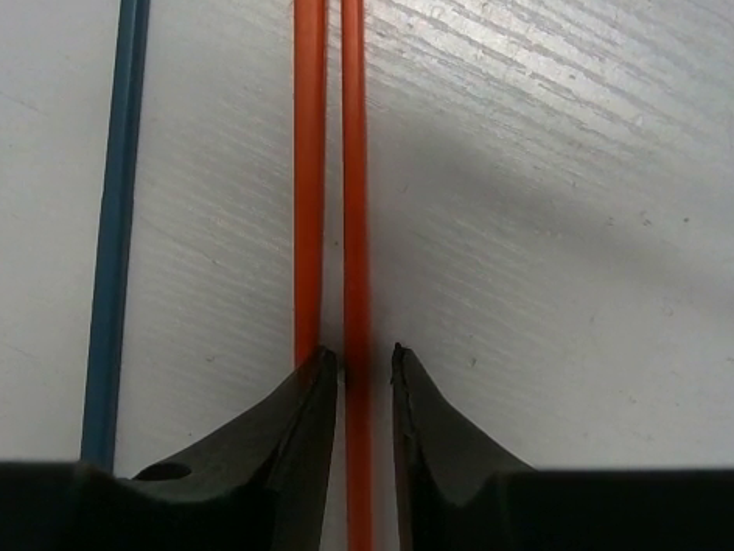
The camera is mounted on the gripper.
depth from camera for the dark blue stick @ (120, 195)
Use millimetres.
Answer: About 143 mm
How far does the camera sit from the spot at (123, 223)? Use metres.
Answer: About 0.14 m
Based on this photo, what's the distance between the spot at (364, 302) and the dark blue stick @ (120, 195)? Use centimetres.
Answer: About 6 cm
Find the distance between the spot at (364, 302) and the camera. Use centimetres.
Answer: About 15 cm
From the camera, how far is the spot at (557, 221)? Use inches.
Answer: About 5 in
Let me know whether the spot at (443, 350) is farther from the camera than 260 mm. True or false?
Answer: False
